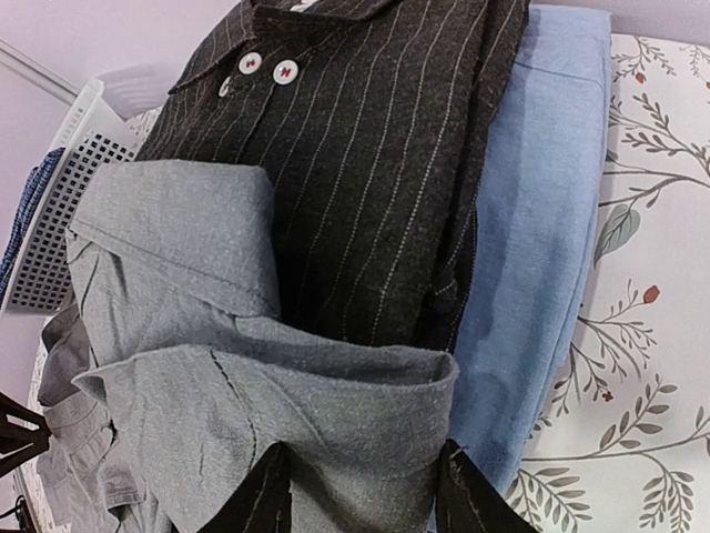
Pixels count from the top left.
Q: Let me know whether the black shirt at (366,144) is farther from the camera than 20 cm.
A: Nope
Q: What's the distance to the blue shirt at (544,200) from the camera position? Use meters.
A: Approximately 0.117 m
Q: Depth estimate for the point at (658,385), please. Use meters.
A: Approximately 0.109 m
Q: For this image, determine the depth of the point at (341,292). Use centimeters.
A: Approximately 10.5 cm
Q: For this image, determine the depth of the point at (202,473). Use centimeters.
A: Approximately 11.0 cm
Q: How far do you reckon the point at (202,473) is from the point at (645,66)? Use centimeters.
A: Approximately 28.0 cm
